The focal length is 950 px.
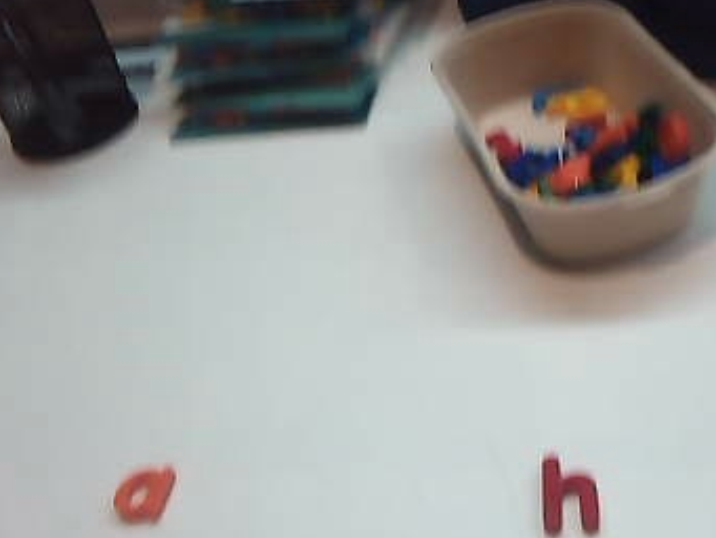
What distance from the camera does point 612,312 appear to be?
1.365ft

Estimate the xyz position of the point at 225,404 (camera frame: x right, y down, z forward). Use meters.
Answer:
(-0.058, 0.060, 0.431)

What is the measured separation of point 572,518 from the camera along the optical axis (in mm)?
343

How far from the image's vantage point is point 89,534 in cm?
39.4

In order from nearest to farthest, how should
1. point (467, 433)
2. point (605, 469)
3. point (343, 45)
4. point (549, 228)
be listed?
point (605, 469) < point (467, 433) < point (549, 228) < point (343, 45)

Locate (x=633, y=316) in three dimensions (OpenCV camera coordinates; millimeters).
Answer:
(121, 21, 411)

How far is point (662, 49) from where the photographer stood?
0.479 m

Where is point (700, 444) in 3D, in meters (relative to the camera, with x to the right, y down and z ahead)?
(0.130, 0.067, 0.353)

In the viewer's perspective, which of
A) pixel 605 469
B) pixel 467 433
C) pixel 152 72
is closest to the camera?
pixel 605 469

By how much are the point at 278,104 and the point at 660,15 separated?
0.234 metres

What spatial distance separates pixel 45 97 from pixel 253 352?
255 mm

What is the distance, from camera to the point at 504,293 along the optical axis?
1.451 feet

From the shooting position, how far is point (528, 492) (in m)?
0.356

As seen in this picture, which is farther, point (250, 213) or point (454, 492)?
point (250, 213)

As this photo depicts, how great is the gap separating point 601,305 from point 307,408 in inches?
5.44

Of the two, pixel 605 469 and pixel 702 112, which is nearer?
pixel 605 469

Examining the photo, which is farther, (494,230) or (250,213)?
(250,213)

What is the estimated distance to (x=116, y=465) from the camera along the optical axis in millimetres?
419

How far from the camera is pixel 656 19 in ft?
1.721

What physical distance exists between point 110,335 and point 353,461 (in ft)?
0.531

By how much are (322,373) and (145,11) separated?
1.485 ft

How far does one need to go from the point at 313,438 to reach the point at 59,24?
33.4cm

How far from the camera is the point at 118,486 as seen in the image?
41.0cm
